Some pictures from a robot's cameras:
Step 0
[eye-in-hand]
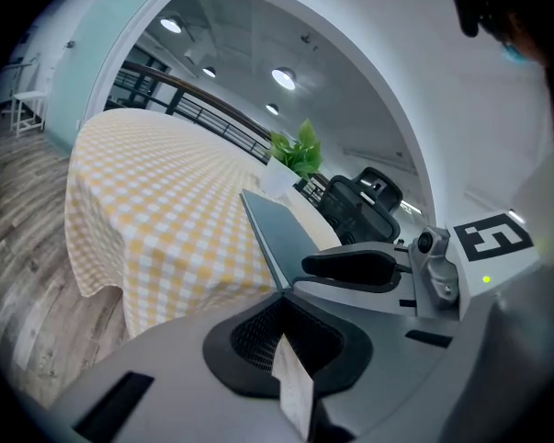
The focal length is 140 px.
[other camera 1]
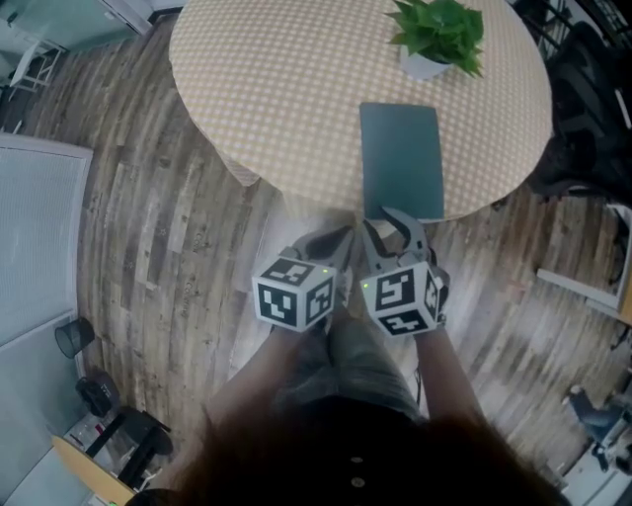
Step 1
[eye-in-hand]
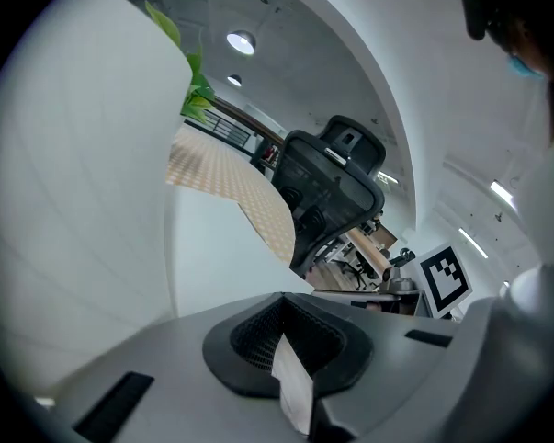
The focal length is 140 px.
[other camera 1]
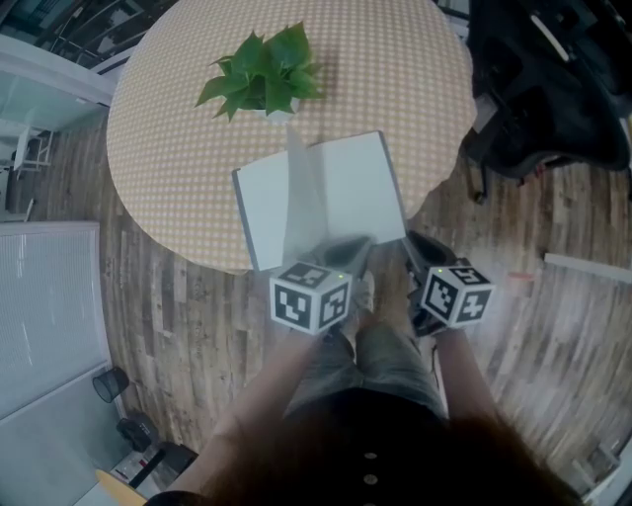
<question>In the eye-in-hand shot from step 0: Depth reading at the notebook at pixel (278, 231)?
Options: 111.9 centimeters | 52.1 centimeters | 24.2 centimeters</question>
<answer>24.2 centimeters</answer>
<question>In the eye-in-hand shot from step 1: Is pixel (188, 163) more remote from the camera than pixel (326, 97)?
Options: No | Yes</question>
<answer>No</answer>
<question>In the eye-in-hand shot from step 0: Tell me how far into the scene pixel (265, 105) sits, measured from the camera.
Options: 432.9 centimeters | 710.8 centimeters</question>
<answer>432.9 centimeters</answer>
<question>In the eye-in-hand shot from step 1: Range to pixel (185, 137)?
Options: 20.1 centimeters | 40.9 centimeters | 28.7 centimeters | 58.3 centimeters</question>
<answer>40.9 centimeters</answer>
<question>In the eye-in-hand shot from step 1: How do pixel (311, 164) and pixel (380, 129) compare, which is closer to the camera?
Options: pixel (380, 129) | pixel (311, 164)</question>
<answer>pixel (311, 164)</answer>
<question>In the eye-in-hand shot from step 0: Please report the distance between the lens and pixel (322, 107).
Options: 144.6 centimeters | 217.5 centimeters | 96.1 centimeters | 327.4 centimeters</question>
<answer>327.4 centimeters</answer>
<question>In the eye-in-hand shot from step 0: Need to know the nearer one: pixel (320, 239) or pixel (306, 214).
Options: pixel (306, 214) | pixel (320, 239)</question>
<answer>pixel (320, 239)</answer>
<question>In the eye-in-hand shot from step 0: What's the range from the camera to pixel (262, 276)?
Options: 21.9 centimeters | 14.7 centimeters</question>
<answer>14.7 centimeters</answer>
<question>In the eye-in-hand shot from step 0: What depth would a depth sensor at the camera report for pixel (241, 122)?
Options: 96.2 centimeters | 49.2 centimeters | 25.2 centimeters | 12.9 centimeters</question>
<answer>96.2 centimeters</answer>
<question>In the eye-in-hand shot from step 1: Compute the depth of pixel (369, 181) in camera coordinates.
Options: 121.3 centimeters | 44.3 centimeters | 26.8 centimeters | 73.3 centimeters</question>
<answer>44.3 centimeters</answer>
